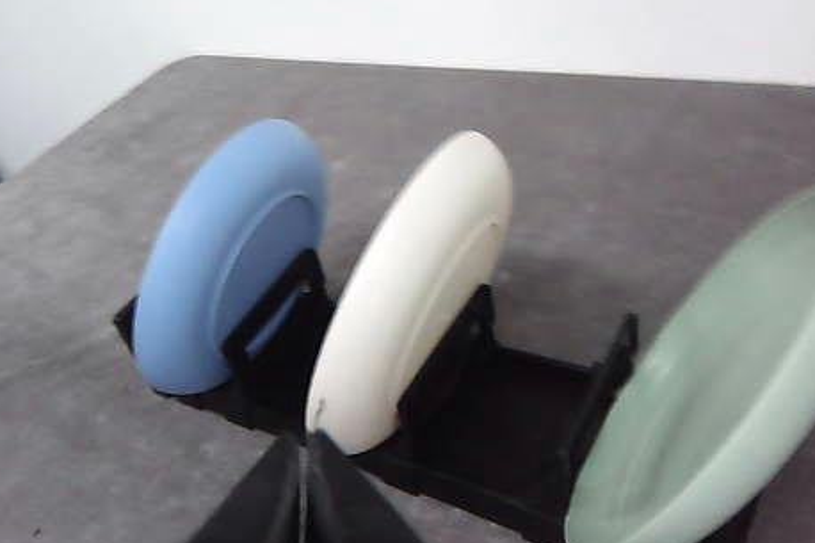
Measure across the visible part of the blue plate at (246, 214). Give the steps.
Real span ≈ 18.5 cm
Opposite edges: (144, 376), (305, 135)
Span in pixels = √((305 − 144)² + (376 − 135)²) = 290 px
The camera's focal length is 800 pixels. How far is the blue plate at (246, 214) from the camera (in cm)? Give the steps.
Depth = focal length × real span ÷ span in pixels = 800 × 18.5 ÷ 290 = 51.0 cm
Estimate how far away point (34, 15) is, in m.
1.303
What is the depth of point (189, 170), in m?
0.879
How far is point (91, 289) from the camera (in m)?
0.754
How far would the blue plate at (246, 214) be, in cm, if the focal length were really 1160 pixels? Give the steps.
Depth = focal length × real span ÷ span in pixels = 1160 × 18.5 ÷ 290 = 74.0 cm
